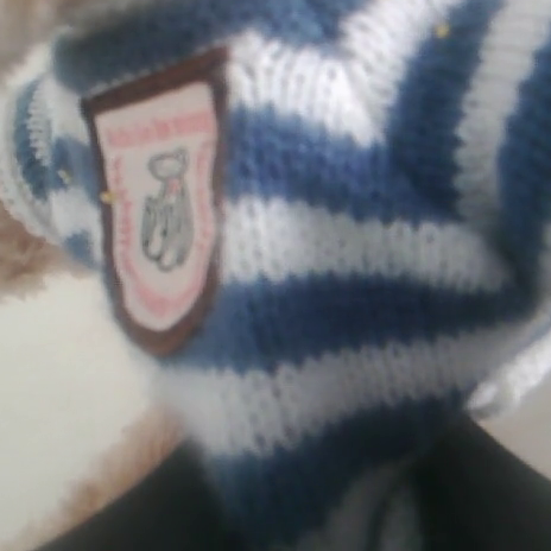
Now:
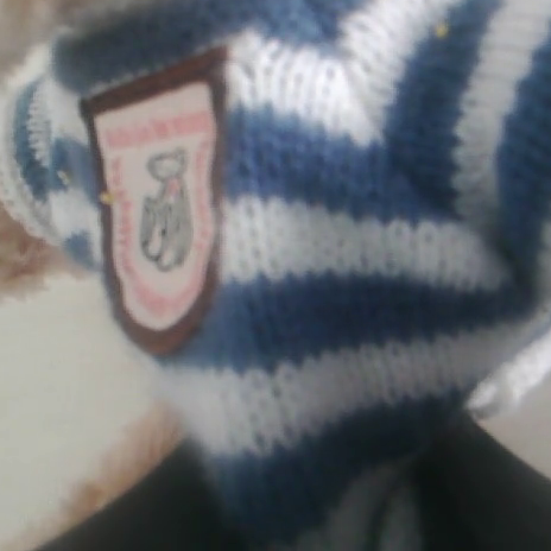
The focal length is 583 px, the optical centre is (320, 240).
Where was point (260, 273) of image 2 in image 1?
moved
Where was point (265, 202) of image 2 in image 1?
moved
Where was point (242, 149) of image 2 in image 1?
moved
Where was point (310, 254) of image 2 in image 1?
moved
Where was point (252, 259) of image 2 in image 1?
moved
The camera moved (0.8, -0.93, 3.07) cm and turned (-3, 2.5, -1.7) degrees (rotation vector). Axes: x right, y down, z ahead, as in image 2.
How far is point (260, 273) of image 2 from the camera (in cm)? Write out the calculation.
Same point in image 1: it moved, so can't triangulate
Estimated depth ~ 7.7 cm
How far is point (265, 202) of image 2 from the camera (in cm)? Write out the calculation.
Same point in image 1: it moved, so can't triangulate
Estimated depth ~ 7.8 cm
